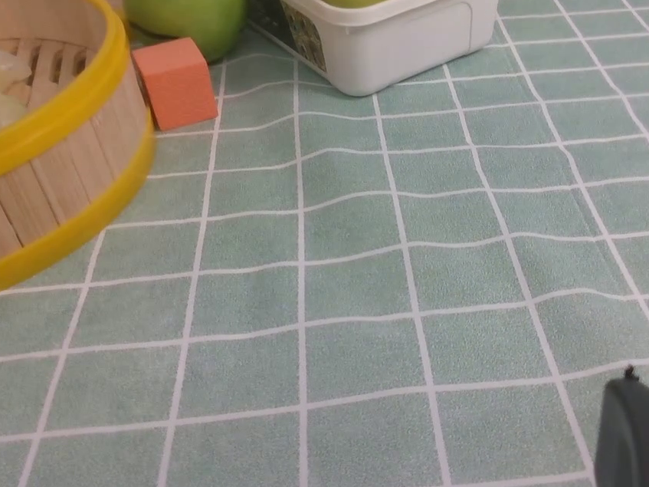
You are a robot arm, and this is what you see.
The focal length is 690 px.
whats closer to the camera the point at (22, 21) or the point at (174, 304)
the point at (174, 304)
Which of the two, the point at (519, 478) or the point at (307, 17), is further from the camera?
the point at (307, 17)
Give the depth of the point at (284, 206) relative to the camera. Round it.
35 centimetres
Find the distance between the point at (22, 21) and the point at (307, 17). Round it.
17 centimetres
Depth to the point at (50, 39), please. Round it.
43 centimetres
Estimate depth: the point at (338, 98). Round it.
42 centimetres
